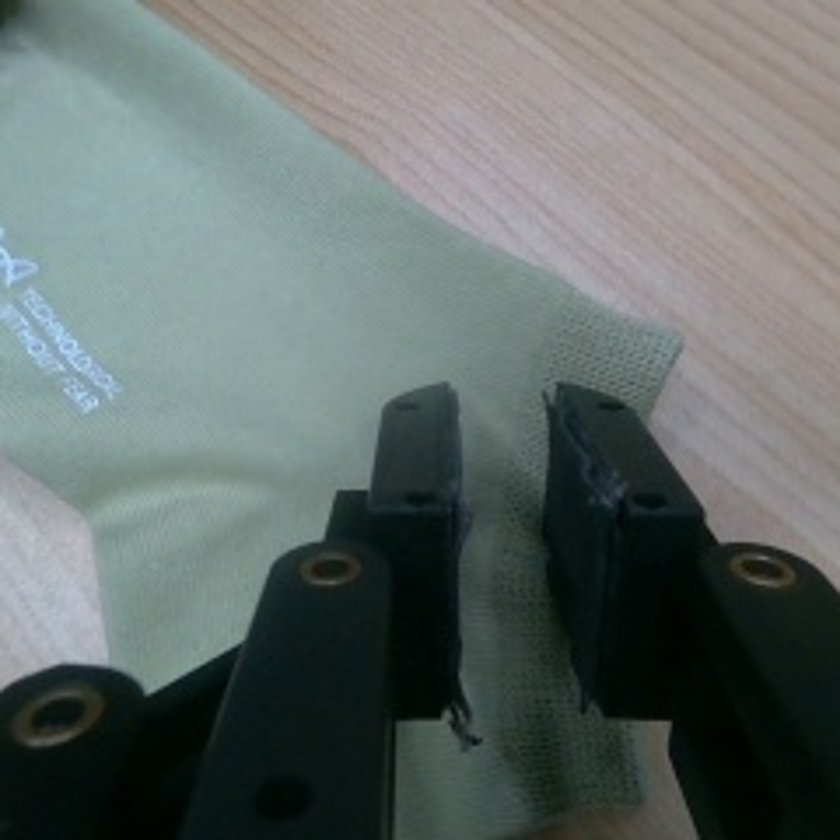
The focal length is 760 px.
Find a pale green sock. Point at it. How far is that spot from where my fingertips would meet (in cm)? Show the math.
Where the fingertips would meet: pixel (485, 463), depth: about 11.2 cm
Pale green sock: pixel (166, 292), depth: about 11.2 cm
Forward = object depth - fingertip depth = 11.2 - 11.2 = 0.0 cm
Right of the fingertips: about -4.7 cm
Down from the fingertips: about -2.5 cm
Distance = sqrt(forward^2 + right^2 + down^2) = sqrt(0.0^2 + (-4.7)^2 + (-2.5)^2) = 5.3 cm
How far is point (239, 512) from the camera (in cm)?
9.7
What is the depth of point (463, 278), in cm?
10.8
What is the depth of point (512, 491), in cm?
9.5
